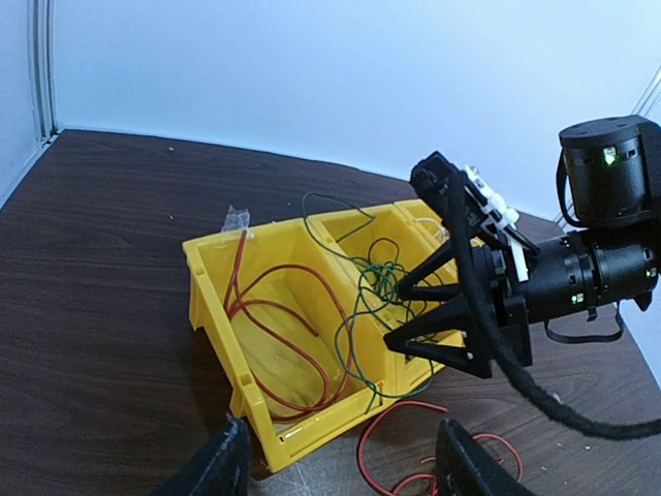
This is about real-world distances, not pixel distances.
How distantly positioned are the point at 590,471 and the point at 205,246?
1.661ft

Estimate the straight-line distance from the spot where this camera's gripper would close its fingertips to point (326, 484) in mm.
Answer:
188

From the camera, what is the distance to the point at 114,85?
0.423 metres

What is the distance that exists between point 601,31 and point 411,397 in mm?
747

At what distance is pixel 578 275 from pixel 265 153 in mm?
478

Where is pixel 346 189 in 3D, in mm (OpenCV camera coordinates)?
(12, -107, 533)

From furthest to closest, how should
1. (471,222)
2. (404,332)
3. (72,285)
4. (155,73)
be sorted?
(155,73), (72,285), (404,332), (471,222)

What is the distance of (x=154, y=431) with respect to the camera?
217 millimetres

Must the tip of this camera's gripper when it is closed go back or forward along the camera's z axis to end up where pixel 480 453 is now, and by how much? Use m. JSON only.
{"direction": "back", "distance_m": 0.024}

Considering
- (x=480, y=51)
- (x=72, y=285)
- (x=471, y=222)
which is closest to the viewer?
(x=471, y=222)

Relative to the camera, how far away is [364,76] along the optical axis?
0.500 meters

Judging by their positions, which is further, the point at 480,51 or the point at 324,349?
the point at 480,51

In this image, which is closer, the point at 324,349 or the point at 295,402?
the point at 295,402

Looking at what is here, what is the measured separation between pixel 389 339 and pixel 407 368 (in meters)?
0.058

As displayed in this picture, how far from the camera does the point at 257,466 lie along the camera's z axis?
0.228 metres

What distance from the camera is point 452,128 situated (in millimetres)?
592

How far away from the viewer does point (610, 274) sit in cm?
16.9

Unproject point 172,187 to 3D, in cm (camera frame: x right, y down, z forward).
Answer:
(-21.4, -9.1, 40.7)

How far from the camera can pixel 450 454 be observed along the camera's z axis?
77mm

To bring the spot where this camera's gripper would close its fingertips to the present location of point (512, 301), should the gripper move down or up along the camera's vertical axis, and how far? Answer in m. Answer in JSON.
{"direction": "up", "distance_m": 0.028}

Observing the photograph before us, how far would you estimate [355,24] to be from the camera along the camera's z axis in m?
0.436

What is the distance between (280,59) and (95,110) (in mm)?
319

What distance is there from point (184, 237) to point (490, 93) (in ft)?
1.829

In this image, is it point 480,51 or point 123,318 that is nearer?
point 123,318

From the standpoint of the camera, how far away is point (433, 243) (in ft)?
1.196

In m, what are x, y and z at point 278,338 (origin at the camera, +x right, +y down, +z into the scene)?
(-0.056, 0.073, 0.310)

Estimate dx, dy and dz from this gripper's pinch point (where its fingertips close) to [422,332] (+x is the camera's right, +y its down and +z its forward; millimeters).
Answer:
(54, -5, 127)
